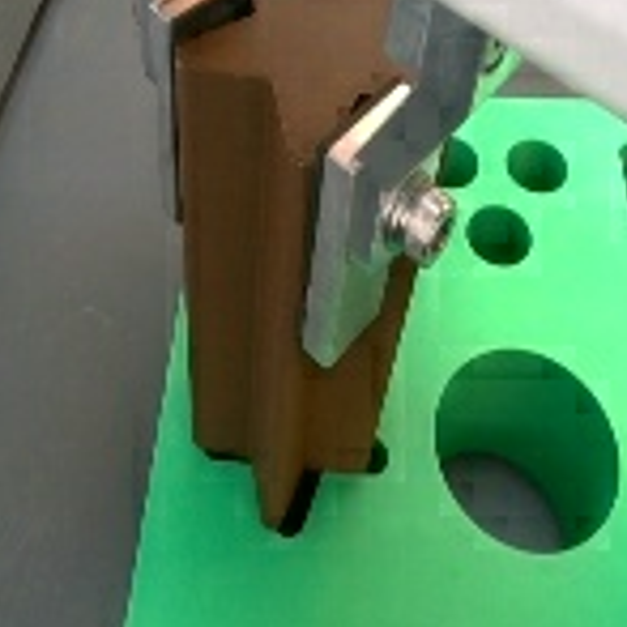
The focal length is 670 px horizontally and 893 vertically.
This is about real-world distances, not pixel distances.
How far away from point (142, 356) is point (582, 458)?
0.170 meters

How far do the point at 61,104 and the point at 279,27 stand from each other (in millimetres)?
256

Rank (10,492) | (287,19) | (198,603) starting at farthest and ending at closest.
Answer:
(10,492) > (198,603) > (287,19)

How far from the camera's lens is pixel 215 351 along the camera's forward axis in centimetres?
17.5

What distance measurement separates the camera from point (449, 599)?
185 millimetres

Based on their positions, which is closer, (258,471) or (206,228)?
(206,228)

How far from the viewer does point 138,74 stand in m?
0.371

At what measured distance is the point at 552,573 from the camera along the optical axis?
18.9 cm

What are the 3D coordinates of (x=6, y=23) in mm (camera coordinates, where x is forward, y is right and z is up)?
(368, -174, 124)

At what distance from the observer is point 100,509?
0.247 metres

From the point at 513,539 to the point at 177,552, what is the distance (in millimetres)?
123

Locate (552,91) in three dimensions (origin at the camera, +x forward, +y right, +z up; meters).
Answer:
(0.362, 0.119, 0.083)

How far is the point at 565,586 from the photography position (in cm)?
18.7

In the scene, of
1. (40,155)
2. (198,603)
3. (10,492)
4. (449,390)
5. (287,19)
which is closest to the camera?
(287,19)

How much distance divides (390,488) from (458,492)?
6.1cm

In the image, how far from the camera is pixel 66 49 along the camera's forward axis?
381 millimetres

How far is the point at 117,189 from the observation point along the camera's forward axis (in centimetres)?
32.8

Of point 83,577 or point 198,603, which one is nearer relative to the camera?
point 198,603

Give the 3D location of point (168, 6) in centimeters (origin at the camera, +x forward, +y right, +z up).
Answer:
(13.0, -2.8, 4.4)

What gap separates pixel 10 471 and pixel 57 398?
30 mm

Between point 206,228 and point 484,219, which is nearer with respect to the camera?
point 206,228

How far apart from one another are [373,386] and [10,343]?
0.187 metres

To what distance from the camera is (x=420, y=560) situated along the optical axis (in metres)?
0.190
